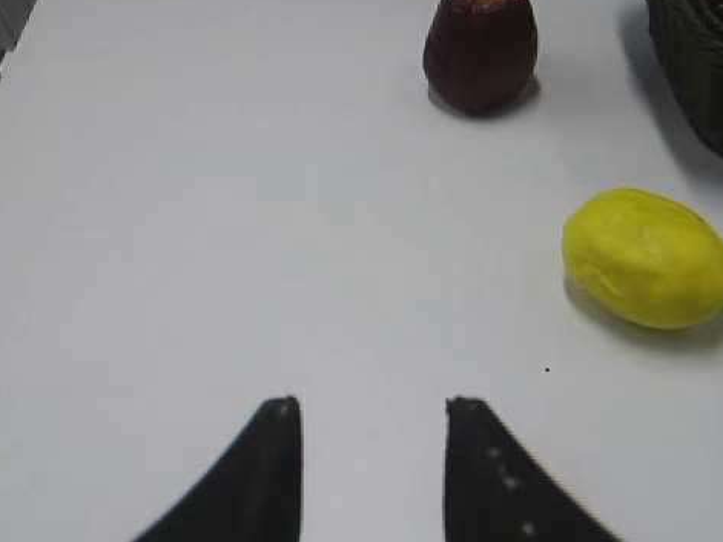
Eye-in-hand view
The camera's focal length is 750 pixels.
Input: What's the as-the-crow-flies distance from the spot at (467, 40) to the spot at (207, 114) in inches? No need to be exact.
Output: 7 inches.
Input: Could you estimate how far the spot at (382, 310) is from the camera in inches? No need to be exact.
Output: 15 inches.
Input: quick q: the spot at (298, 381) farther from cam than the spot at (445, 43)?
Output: No.
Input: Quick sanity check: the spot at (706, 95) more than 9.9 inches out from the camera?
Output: Yes.
